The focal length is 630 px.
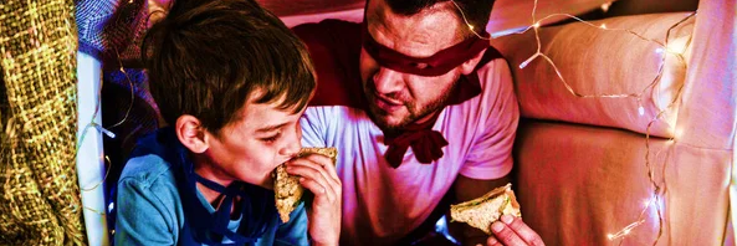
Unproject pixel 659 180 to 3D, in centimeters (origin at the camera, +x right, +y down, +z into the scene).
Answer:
(50, 10, 109)

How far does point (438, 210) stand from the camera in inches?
48.1

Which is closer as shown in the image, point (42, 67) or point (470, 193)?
point (42, 67)

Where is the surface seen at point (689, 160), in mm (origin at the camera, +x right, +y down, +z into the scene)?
(538, 64, 1063)

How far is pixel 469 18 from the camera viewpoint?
1057mm

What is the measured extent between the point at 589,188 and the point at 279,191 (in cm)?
56

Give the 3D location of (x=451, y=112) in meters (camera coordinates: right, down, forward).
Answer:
(0.15, -0.02, 1.15)

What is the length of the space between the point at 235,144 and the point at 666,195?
0.74 m

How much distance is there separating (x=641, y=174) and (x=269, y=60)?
2.18ft

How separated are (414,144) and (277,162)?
0.25 m

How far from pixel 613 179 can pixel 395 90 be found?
1.37 feet

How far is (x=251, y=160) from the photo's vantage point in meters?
1.07

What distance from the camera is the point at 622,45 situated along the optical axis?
1064 mm

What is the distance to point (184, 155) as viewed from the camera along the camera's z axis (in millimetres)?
1096

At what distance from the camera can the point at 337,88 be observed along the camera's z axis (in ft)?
3.68

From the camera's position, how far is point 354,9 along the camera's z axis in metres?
1.13

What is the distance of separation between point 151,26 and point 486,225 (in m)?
0.68

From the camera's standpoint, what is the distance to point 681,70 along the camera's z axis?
1.04m

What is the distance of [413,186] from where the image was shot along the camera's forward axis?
1.19 metres
